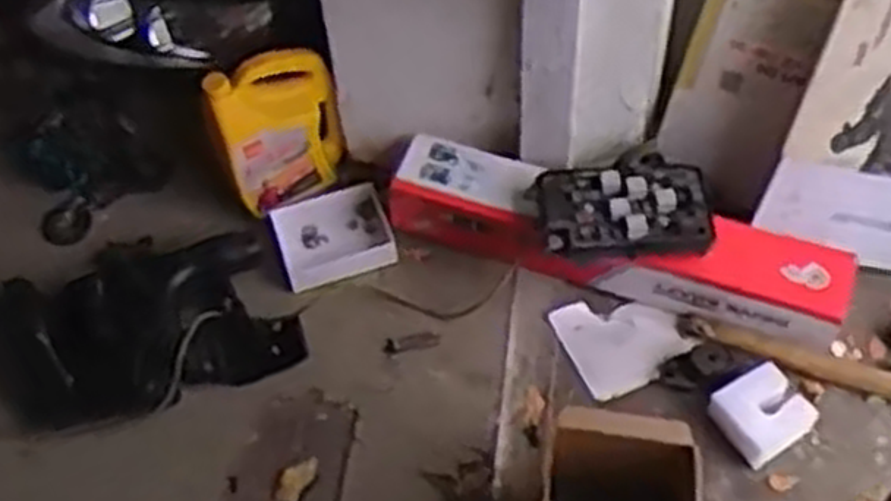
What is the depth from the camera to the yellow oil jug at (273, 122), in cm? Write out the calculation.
Edges: (254, 55), (309, 195)
Real span parallel to the image plane ≈ 24.0 cm
Span in the image = √((309 − 254)² + (195 − 55)²) = 150 px
Focal length ≈ 1140 px
Distance from the camera = focal length × real span / span in the image = 1140 × 24.0 / 150 = 182.4 cm
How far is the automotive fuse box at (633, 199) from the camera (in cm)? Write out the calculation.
Edges: (536, 209), (708, 201)
Real span parallel to the image plane ≈ 25.5 cm
Span in the image = √((708 − 536)² + (209 − 201)²) = 172 px
Distance from the camera = focal length × real span / span in the image = 1140 × 25.5 / 172 = 169.0 cm
